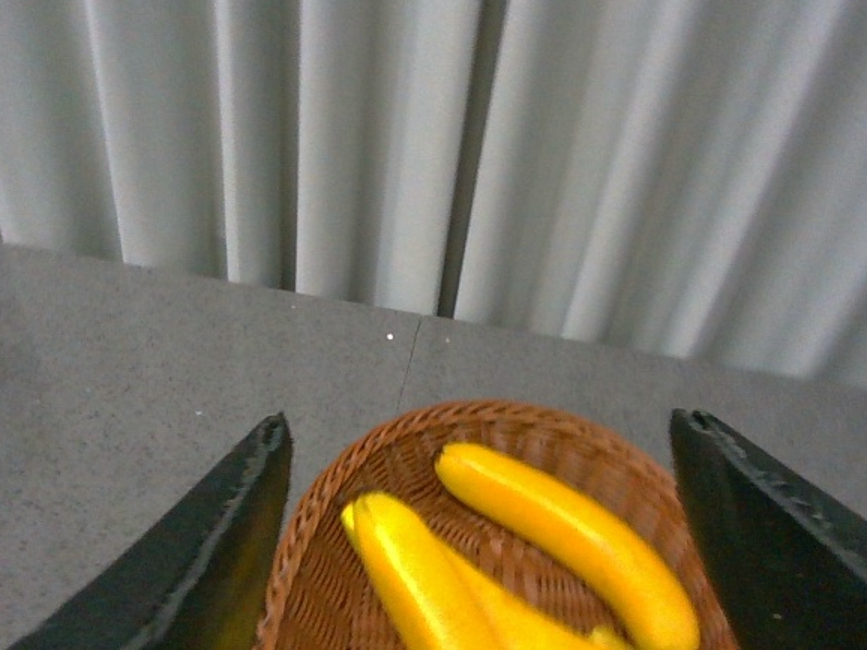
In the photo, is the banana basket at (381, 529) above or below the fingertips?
The banana basket at (381, 529) appears below the fingertips in the photo.

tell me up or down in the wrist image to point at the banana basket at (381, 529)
Down, in the camera frame.

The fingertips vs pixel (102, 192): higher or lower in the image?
The fingertips are lower in the image.

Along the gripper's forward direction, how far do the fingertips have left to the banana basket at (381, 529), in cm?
The banana basket at (381, 529): 12.8 cm.

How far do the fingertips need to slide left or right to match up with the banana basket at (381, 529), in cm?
Around 2.4 cm to the left.

